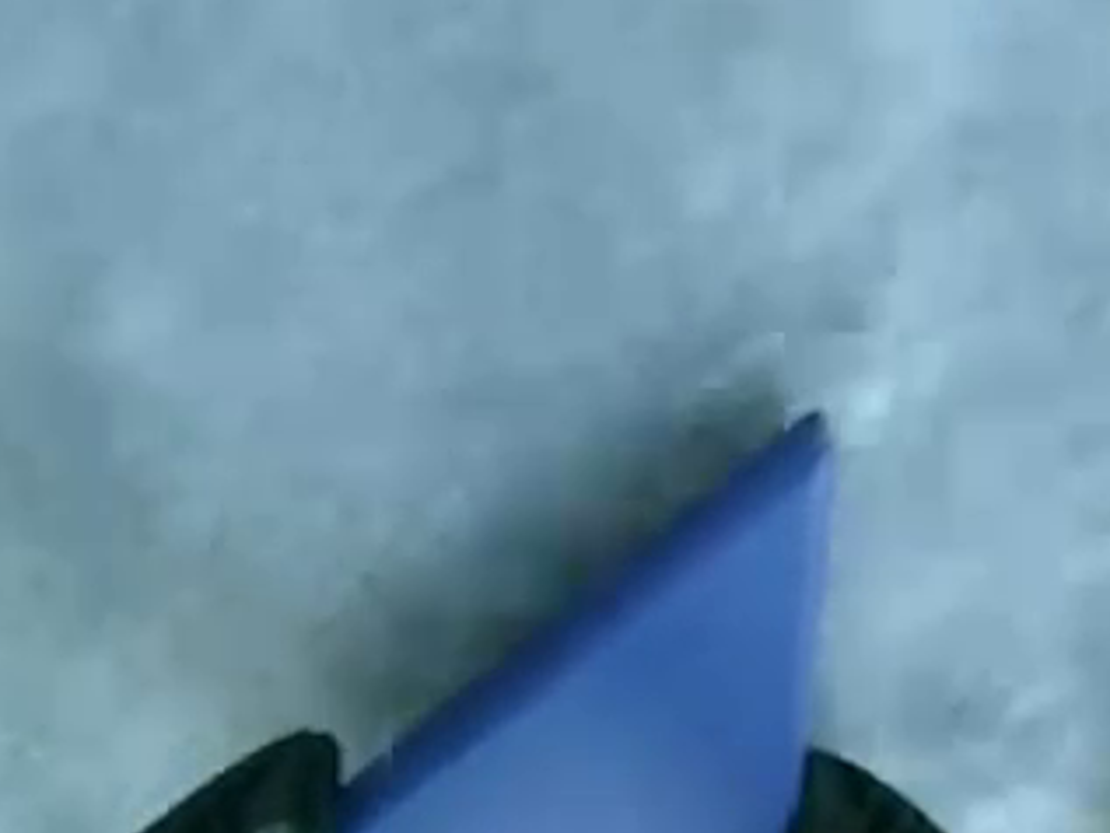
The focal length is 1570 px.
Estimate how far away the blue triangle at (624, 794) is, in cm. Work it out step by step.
True size ~ 2.9 cm
Endpoints: (381, 762), (790, 816)
Apparent size = sqrt((790 - 381)**2 + (816 - 762)**2) = 413 px
Depth = focal length * true size / apparent size = 1570 * 2.9 / 413 = 11.0 cm
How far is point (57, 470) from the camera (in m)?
0.114
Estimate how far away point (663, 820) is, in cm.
10.9
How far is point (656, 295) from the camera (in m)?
0.103
